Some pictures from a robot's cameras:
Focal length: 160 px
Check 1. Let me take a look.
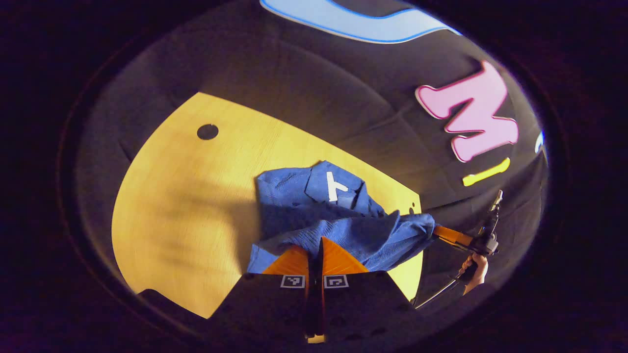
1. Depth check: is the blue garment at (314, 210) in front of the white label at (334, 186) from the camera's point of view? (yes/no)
yes
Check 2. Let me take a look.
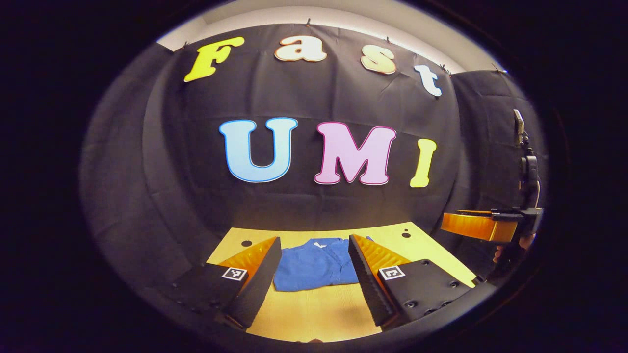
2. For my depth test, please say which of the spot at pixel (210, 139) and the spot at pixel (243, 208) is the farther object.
the spot at pixel (243, 208)
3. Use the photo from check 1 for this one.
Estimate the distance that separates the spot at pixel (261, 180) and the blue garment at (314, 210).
14.8 cm
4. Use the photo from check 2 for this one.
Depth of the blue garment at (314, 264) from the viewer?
53.7 cm
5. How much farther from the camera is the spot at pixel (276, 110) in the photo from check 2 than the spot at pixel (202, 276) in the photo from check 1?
36.1 cm
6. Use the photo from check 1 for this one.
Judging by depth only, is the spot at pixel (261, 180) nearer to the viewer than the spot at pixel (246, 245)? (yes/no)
no
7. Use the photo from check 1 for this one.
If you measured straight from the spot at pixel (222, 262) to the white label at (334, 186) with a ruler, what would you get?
35.8 cm
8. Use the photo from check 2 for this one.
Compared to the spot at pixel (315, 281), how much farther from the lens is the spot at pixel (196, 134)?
8.8 cm
